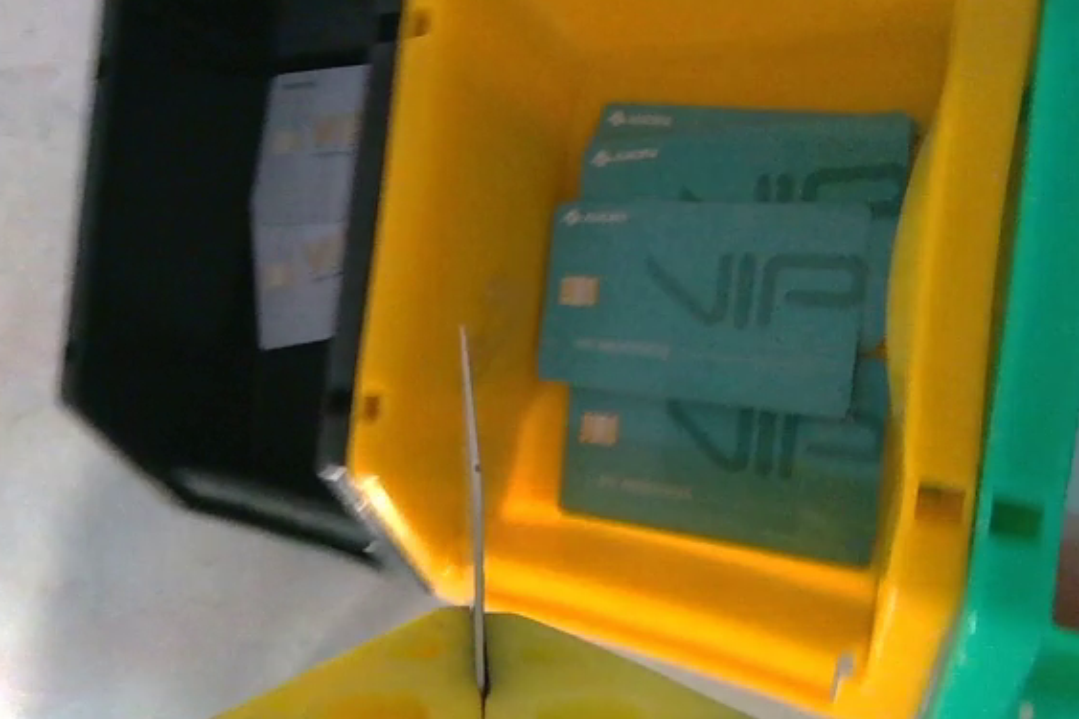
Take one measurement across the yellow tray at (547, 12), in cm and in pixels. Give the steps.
Real span ~ 11.9 cm
Opposite edges: (377, 243), (989, 322)
Span in the image = sqrt((989 - 377)**2 + (322 - 243)**2) = 617 px
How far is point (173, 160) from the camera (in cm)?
25.4
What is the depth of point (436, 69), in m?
0.171
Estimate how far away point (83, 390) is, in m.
0.238
